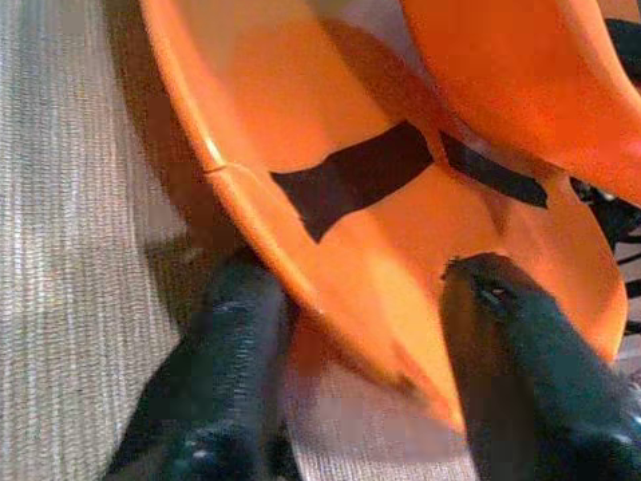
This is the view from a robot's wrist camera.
What is the depth value of the black strip at (347, 172) in centimetres?

Around 14.1 centimeters.

Report the point-to-point distance between point (317, 154) and the black strip at (347, 172). Measure in centimetres.

Around 1.1 centimeters.

how far away is point (275, 99) from the camera in this shot
Measure in centimetres.

Around 13.1 centimeters.

Could you check which is nearer to the camera, point (456, 332) or point (317, 154)?

Point (456, 332).

Can you tell if point (349, 70) is closer to the camera than point (158, 389)?

Nope.

